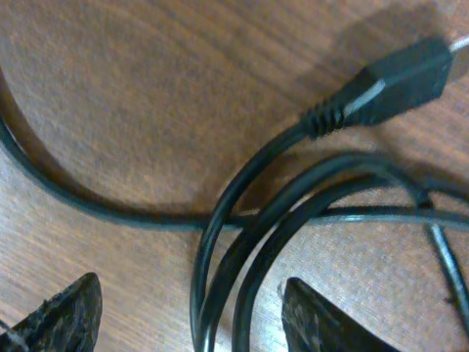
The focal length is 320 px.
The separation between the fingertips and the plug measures 9cm.
